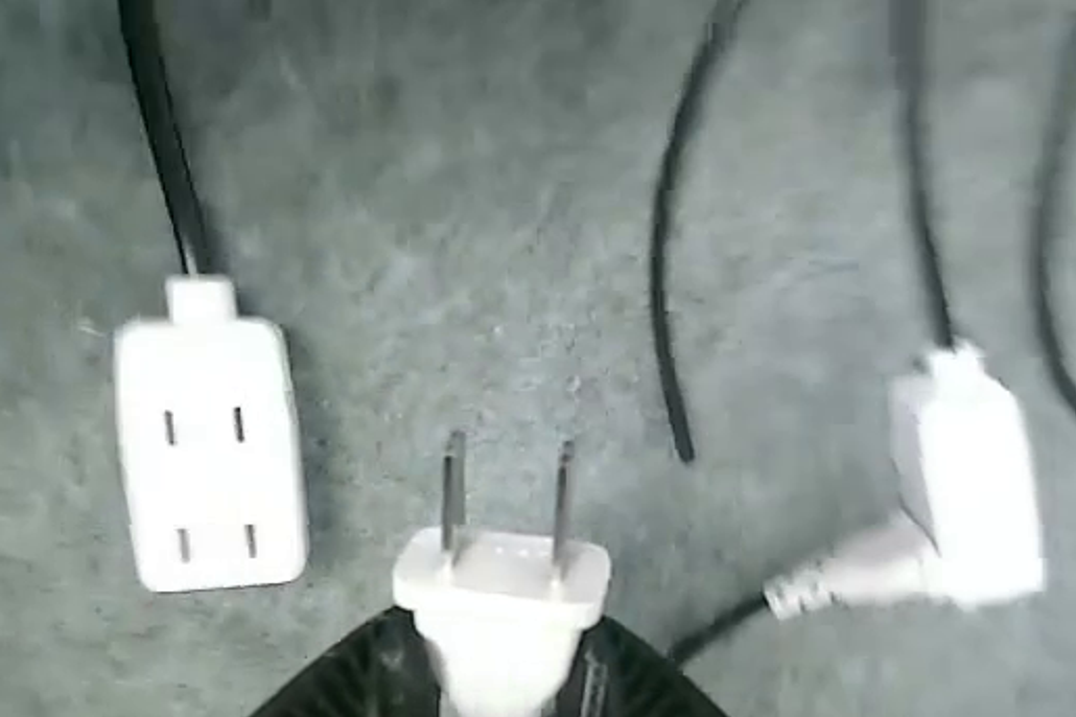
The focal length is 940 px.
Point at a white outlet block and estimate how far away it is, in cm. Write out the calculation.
Position in the image: (209, 454)
Endpoints: (195, 279), (220, 585)
Size in the image = √((220 − 195)² + (585 − 279)²) = 307 px
Real size ≈ 5.6 cm
Distance from the camera = focal length × real size / size in the image = 940 × 5.6 / 307 = 17.1 cm
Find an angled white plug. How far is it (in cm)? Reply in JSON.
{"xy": [872, 567], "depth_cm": 21.8}
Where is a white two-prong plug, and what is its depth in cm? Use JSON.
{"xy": [500, 592], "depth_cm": 12.6}
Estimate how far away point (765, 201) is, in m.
0.195
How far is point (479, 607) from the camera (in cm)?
12.5
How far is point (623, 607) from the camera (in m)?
0.222
